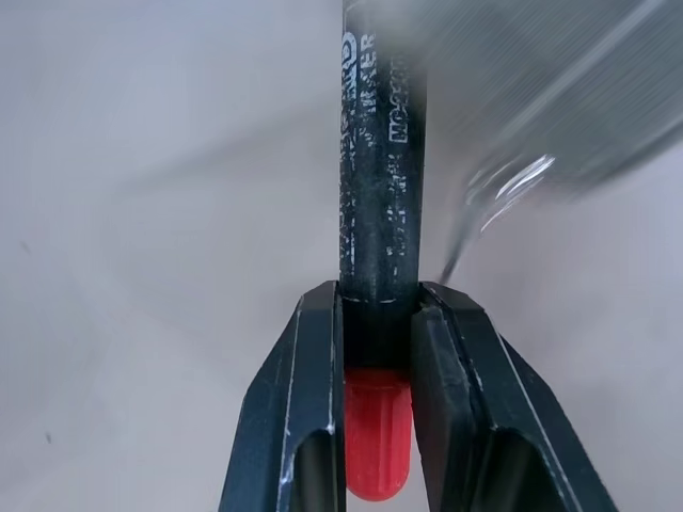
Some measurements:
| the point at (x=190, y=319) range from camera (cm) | 14 |
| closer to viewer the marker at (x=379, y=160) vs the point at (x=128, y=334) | marker at (x=379, y=160) |
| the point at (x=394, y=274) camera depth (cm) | 9 |
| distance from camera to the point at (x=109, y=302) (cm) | 15 |
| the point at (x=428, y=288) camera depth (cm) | 9 |
